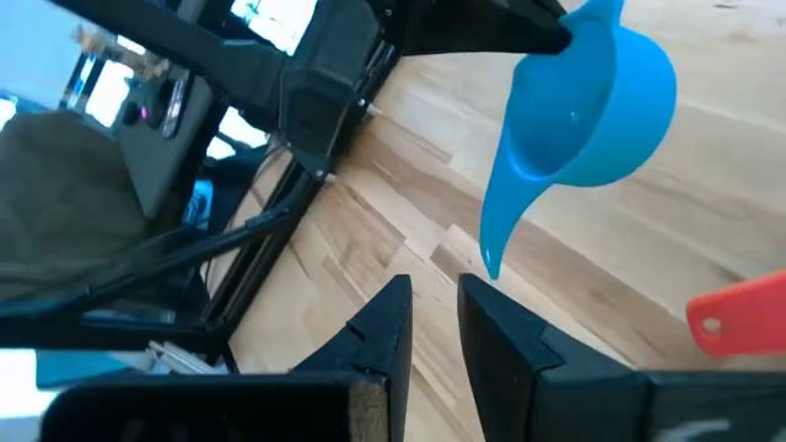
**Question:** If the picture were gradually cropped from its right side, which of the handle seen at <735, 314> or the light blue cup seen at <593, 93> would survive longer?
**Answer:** the light blue cup

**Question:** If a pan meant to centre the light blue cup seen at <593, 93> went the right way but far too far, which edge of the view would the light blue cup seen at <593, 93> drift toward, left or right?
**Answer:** left

